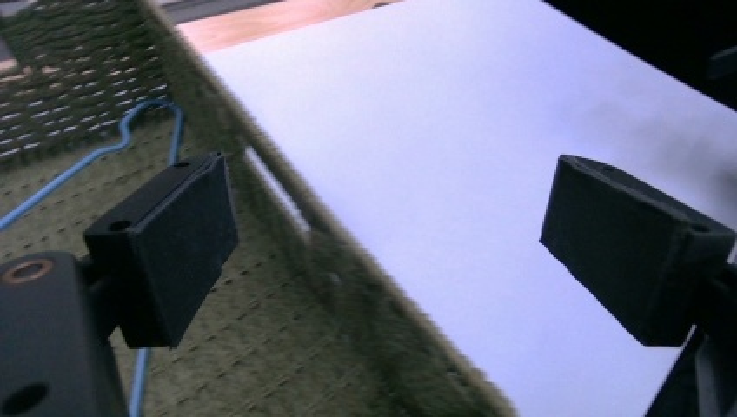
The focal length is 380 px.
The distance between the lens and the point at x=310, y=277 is 25.2 cm.
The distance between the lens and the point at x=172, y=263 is 7.3 cm.
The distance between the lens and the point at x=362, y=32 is 48.5 cm.
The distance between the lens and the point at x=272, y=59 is 42.1 cm.
